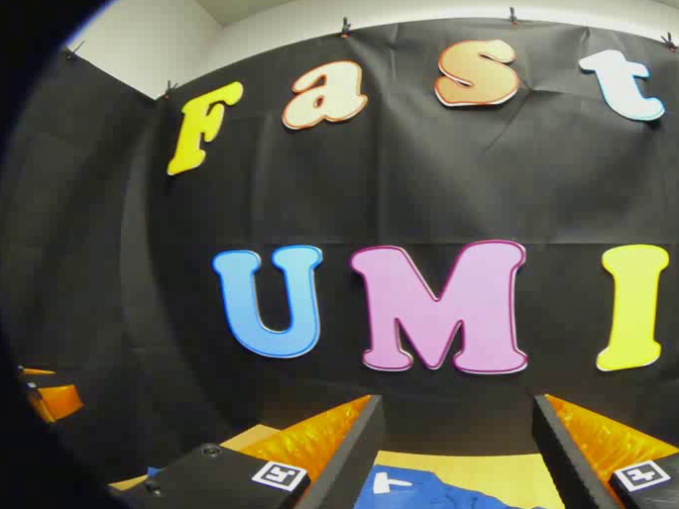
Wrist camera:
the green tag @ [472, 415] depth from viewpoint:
not in the image
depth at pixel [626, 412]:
16.1 inches
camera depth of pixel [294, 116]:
30.4 inches
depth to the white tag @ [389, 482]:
21.5 inches
